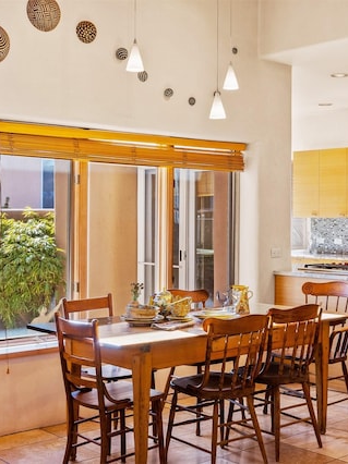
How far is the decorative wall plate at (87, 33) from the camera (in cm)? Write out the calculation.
Edges: (86, 20), (86, 44)
Real size ≈ 16.2 cm
Apparent size = 44 − 20 = 24 px
Focal length ≈ 710 px
Distance = focal length × real size ÷ apparent size = 710 × 16.2 ÷ 24 = 479.2 cm
